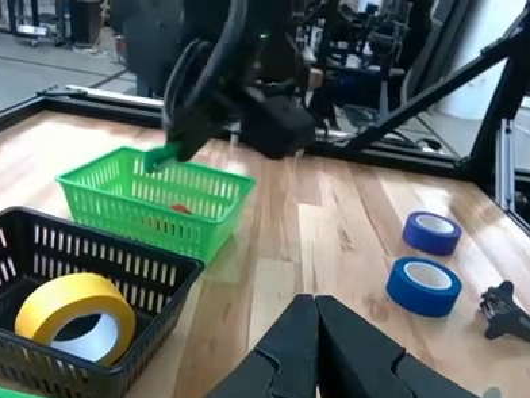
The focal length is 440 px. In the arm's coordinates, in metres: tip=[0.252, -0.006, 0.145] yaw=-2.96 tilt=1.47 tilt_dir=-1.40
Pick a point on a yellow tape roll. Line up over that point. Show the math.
Yellow tape roll: at (77, 316)
Going straight down, the gripper lands: below the image
Error right in the image ≈ -0.110 m
Error up in the image ≈ 0.120 m
Image right, in the arm's axes = (cos(yaw), sin(yaw)) = (cos(-2.96), sin(-2.96)) = (-0.984, -0.181)
Image up, in the arm's axes = (-sin(yaw), cos(yaw)) = (0.181, -0.984)
Move = error right · image right + error up · image up = -0.110 · (-0.984, -0.181) + 0.120 · (0.181, -0.984) = (0.130, -0.098) m
New position = tip + move = (0.252, -0.006) + (0.130, -0.098) = (0.382, -0.104) m
Length of the move = √(0.130² + (-0.098)²) = 0.163 m
Lined up to begin with (within 0.02 m)? 0.163 ≥ 0.02, so no
